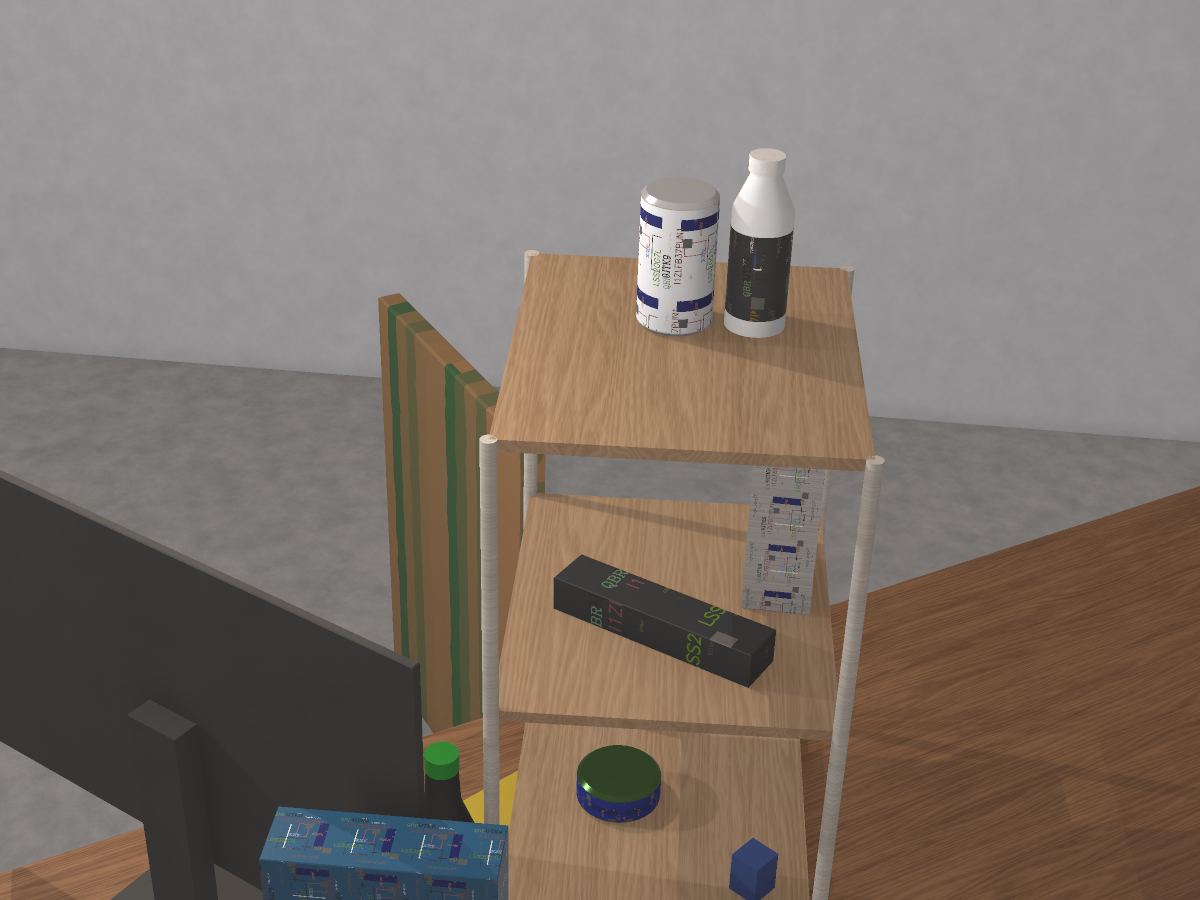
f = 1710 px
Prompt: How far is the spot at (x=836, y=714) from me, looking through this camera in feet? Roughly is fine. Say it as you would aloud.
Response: Five feet.

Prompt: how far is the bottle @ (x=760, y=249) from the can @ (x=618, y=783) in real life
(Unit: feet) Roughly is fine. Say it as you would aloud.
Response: Two feet.

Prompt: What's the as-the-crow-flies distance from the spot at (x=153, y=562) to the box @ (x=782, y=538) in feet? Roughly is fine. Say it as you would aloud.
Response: Two feet.

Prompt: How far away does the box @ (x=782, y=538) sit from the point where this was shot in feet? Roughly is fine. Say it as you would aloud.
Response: Five feet.

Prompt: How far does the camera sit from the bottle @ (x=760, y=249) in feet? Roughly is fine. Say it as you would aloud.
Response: Five feet.

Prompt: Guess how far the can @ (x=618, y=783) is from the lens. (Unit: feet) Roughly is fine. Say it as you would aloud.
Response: Six feet.

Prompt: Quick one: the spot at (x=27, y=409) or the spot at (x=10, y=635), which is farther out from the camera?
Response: The spot at (x=27, y=409).

